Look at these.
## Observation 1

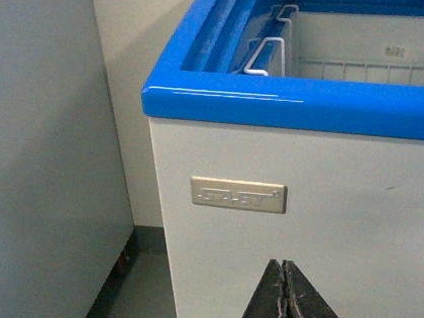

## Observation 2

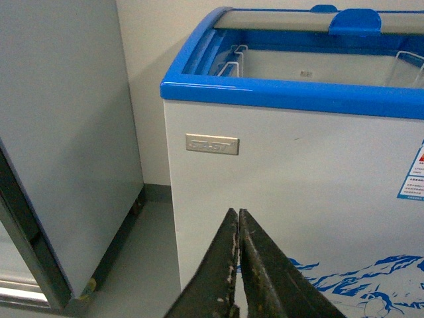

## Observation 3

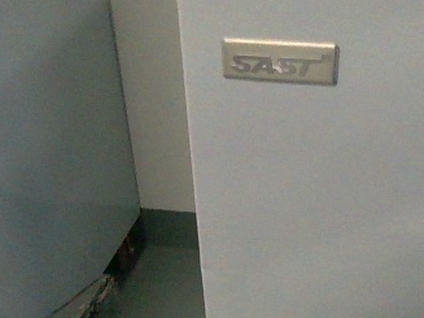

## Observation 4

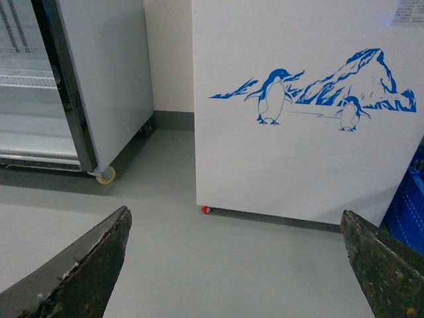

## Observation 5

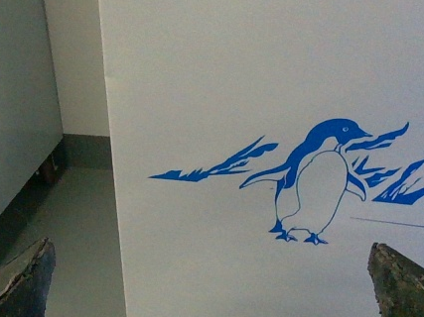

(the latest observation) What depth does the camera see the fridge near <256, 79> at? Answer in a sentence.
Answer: It's roughly 0.323 meters from the lens.
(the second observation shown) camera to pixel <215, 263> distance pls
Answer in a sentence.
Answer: Its depth is about 0.070 meters.
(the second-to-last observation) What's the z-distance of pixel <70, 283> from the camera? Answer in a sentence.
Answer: Its depth is about 0.064 meters.
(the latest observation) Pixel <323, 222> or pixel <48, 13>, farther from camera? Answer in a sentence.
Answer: Pixel <48, 13> is farther.
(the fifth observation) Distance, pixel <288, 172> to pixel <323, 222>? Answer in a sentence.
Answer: It comes to 0.062 meters.
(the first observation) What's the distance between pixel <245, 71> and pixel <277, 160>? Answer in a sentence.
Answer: It's about 0.122 meters.
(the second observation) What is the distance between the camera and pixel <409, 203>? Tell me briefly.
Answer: 0.341 meters, roughly.
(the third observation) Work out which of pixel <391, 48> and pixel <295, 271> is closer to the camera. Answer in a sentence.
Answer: Pixel <391, 48> is closer to the camera.
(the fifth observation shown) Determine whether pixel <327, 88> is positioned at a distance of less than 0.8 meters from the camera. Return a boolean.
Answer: True
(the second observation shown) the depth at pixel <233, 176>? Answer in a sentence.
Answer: Its depth is about 0.365 meters.
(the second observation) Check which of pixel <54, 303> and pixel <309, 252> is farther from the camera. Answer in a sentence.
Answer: Pixel <54, 303> lies farther out.
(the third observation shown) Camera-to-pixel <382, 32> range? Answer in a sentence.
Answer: The camera is 0.287 meters from pixel <382, 32>.
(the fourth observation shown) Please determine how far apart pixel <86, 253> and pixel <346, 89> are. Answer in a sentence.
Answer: It's about 0.556 meters.
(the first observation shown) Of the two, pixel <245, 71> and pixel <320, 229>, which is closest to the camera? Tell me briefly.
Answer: Pixel <320, 229>, by the look of it.
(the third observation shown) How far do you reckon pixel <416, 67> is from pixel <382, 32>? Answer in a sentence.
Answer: I get 0.029 meters.
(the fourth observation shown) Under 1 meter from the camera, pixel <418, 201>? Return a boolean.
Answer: True
